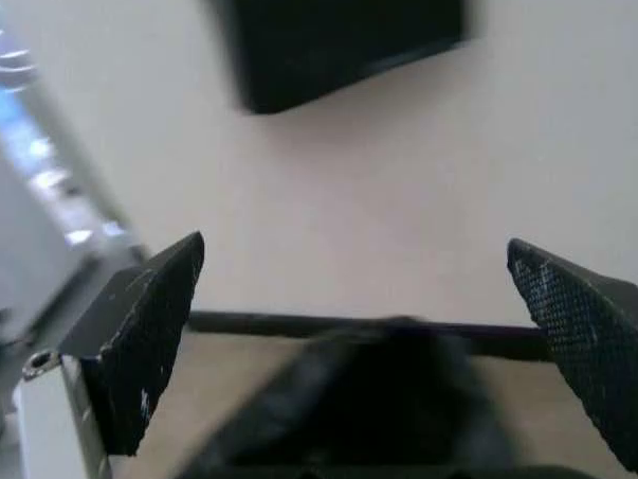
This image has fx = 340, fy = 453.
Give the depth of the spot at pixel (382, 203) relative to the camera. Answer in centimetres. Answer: 49.5
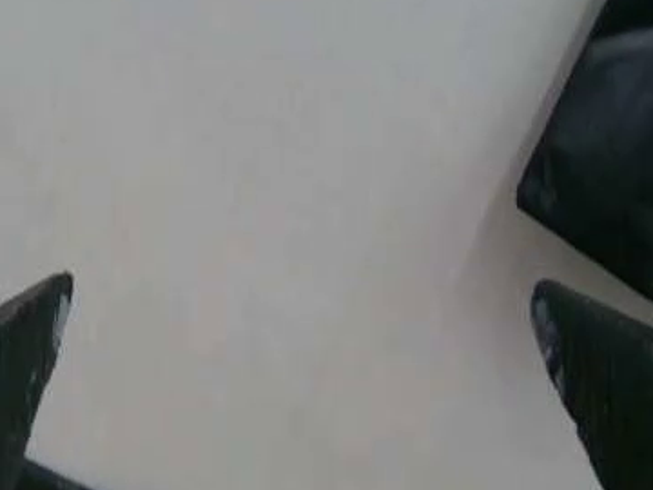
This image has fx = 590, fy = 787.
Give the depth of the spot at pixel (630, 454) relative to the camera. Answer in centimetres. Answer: 9.8
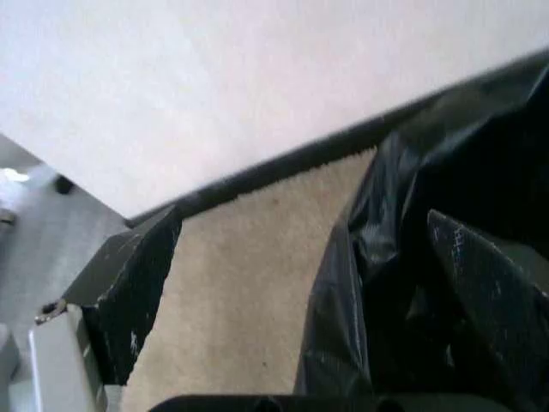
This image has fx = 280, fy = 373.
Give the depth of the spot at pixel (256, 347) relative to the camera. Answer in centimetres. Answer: 45.3
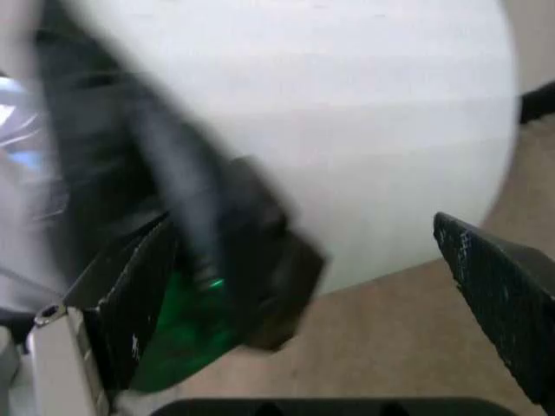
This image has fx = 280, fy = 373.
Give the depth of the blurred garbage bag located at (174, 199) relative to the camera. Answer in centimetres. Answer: 12.2
